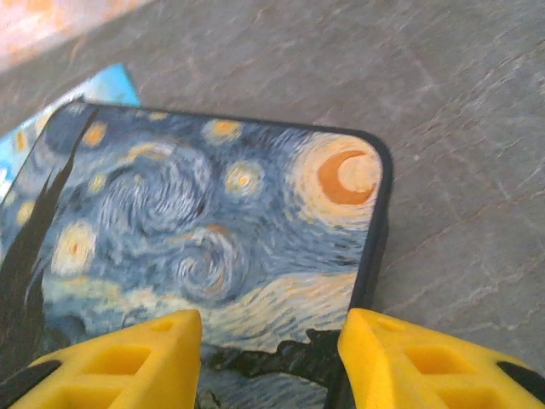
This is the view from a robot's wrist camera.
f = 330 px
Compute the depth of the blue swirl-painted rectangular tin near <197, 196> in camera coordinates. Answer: 0.127 m.
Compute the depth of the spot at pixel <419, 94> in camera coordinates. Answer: 0.196 m.
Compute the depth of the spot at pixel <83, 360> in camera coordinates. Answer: 0.065 m.
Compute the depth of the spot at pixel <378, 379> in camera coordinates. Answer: 0.071 m.
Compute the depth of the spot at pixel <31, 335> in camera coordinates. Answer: 0.125 m.
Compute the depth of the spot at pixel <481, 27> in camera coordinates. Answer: 0.199 m.
